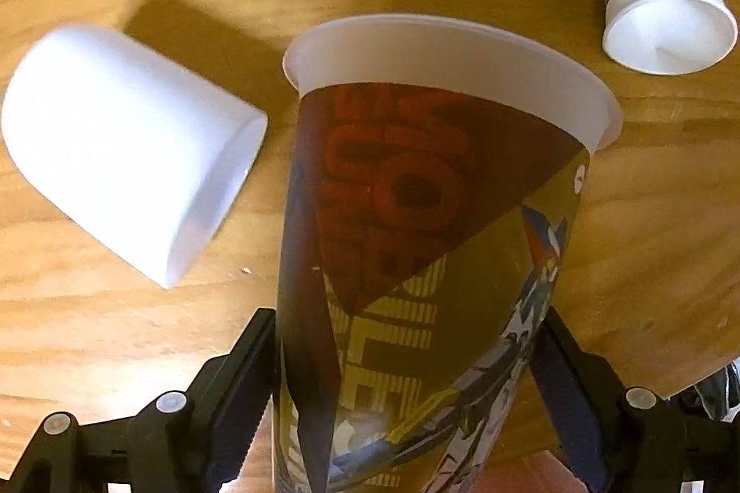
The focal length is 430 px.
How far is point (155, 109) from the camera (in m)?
0.106
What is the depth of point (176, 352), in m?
0.155
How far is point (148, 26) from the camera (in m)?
0.153
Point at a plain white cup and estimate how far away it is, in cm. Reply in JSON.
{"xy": [130, 150], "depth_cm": 10.2}
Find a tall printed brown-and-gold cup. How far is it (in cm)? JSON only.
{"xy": [422, 268], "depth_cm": 7.2}
